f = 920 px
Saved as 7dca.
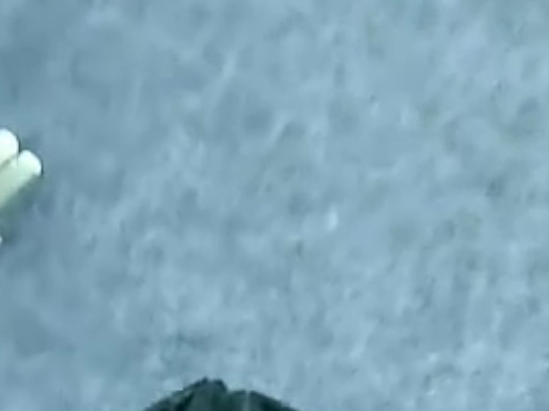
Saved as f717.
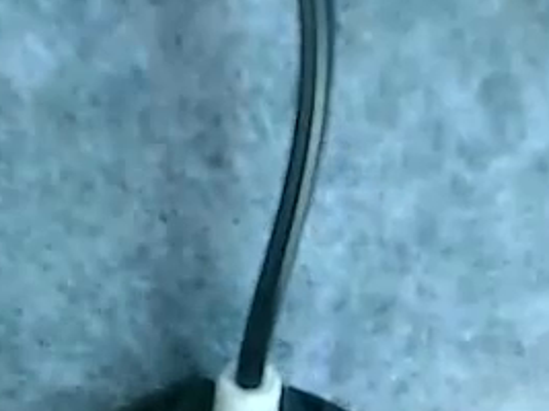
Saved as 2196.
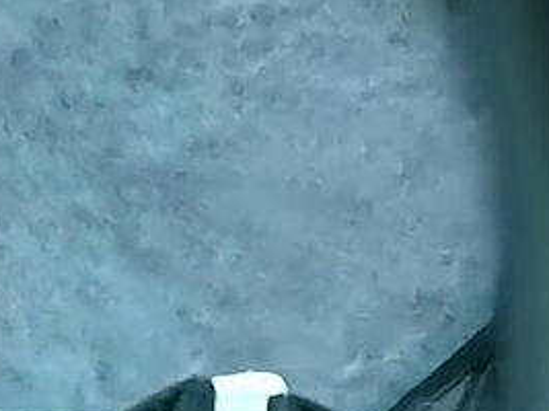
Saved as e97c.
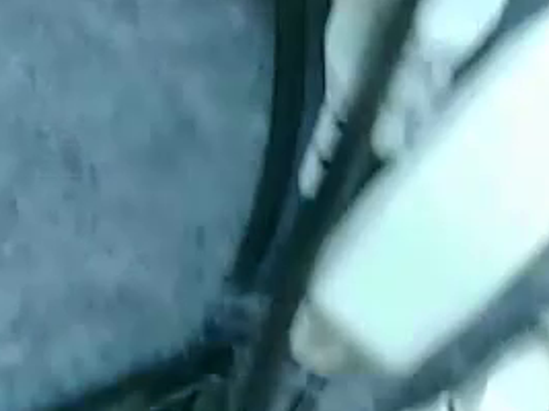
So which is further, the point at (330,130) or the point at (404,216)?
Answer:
point at (330,130)
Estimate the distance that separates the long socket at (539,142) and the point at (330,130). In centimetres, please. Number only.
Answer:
4.7
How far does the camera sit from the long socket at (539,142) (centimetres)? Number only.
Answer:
11.4
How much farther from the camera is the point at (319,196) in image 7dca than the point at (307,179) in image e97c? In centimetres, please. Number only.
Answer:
3.5
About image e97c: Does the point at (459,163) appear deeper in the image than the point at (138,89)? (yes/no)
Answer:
no
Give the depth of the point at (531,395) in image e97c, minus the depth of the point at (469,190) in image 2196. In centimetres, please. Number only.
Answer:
-4.2
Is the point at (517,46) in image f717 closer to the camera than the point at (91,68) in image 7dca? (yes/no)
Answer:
yes
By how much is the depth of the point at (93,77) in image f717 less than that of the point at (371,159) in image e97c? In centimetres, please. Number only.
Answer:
4.9
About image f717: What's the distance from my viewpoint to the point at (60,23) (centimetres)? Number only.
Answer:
9.8
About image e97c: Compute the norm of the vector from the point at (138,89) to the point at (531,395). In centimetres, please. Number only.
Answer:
8.5
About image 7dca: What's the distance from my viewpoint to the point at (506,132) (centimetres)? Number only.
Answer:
19.6
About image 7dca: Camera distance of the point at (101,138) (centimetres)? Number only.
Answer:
18.9
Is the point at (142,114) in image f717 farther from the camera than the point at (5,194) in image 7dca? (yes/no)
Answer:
no
